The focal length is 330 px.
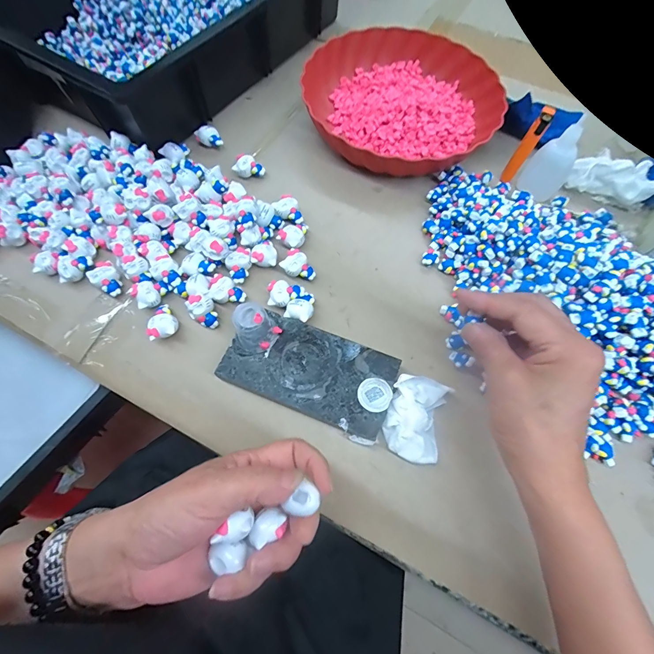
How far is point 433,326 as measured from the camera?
0.327m

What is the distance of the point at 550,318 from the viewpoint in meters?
0.206

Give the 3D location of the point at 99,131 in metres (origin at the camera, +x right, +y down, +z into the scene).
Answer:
(-0.277, -0.238, 0.404)

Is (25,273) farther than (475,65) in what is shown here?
No

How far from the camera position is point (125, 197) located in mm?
330

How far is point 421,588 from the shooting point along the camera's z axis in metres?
0.839

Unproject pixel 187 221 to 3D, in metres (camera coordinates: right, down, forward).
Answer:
(-0.144, -0.108, 0.341)

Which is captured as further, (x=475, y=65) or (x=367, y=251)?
(x=475, y=65)

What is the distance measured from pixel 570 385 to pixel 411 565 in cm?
18.6

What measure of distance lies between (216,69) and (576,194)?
462mm

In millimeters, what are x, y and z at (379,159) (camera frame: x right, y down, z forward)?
(56, -181, 358)

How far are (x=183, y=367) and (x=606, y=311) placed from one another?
378 millimetres

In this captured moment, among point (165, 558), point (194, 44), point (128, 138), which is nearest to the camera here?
point (165, 558)

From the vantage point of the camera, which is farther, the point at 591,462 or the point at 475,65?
the point at 475,65

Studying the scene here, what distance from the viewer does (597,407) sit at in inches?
11.40

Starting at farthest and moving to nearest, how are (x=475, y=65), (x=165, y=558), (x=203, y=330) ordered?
1. (x=475, y=65)
2. (x=203, y=330)
3. (x=165, y=558)

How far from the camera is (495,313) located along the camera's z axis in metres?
0.224

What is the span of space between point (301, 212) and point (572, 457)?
1.034 feet

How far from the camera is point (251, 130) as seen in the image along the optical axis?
17.13 inches

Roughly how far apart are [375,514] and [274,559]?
97mm

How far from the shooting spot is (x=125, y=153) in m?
0.382

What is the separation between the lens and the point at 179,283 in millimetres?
323

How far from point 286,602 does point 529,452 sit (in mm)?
256
